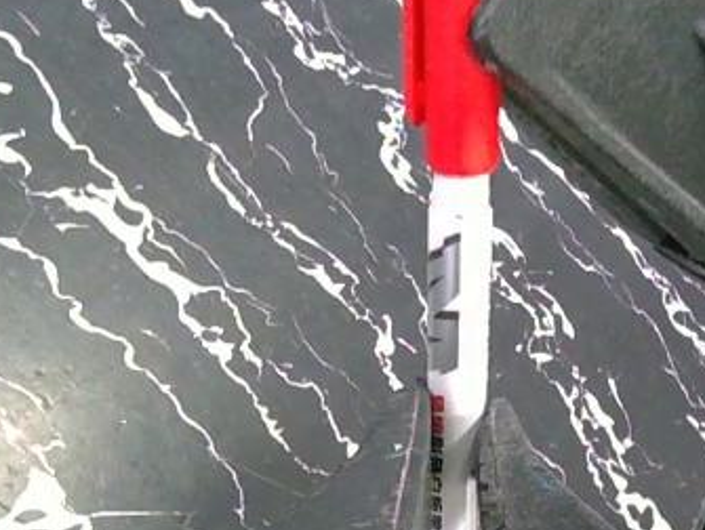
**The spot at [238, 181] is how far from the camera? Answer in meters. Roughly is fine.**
0.38

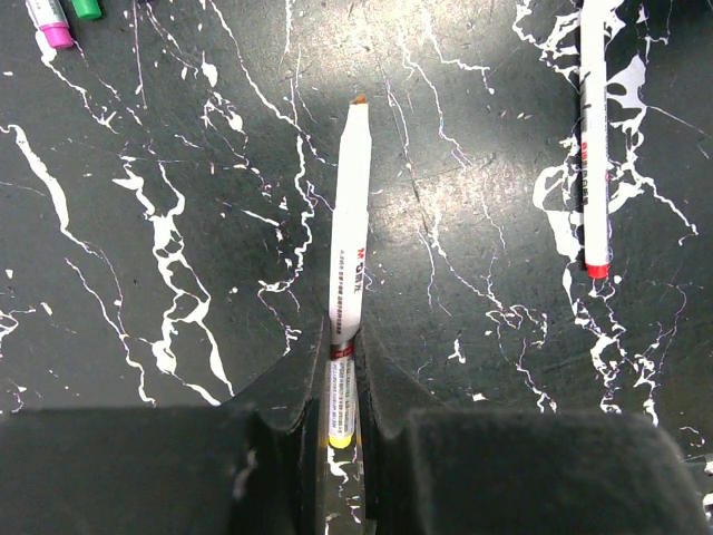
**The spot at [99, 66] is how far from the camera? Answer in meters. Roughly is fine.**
0.18

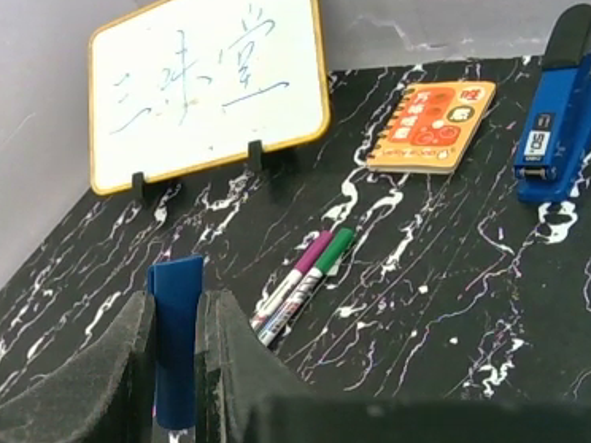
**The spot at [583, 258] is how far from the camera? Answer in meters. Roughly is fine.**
0.40

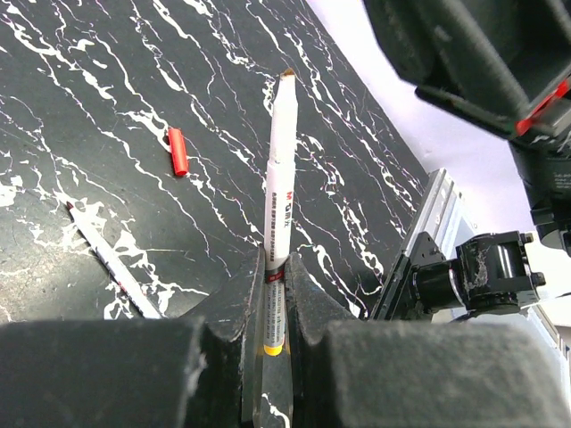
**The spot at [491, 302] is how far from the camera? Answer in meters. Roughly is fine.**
0.39

